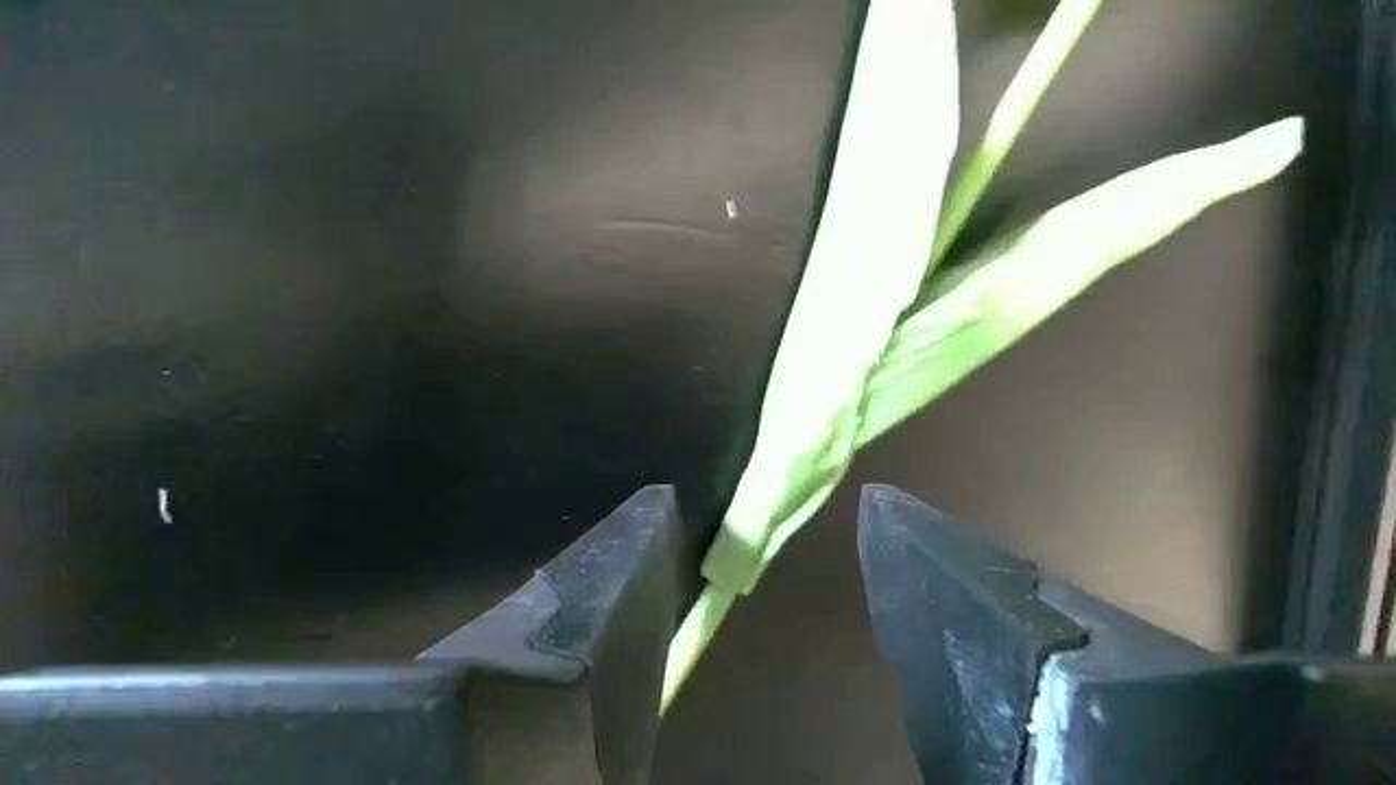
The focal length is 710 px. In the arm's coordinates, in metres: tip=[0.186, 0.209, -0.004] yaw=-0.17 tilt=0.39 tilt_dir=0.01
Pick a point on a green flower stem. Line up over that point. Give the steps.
Green flower stem: at (840, 382)
Spot straight below the gripper: (772, 507)
Offset right in the picture ~ 0.011 m
Offset up in the picture ~ 0.019 m
Picture right, in the arm's axes = (cos(yaw), sin(yaw)) = (cos(-0.17), sin(-0.17)) = (0.986, -0.169)
Picture up, in the arm's axes = (-sin(yaw), cos(yaw)) = (0.169, 0.986)
Move = offset right * picture right + offset up * picture up = 0.011 * (0.986, -0.169) + 0.019 * (0.169, 0.986) = (0.014, 0.017) m
Goal = tip + move = (0.186, 0.209) + (0.014, 0.017) = (0.200, 0.226) m
Distance to move = sqrt(0.014**2 + 0.017**2) = 0.022 m
Lined up already (within 0.02 m)? 0.022 >= 0.02, so no
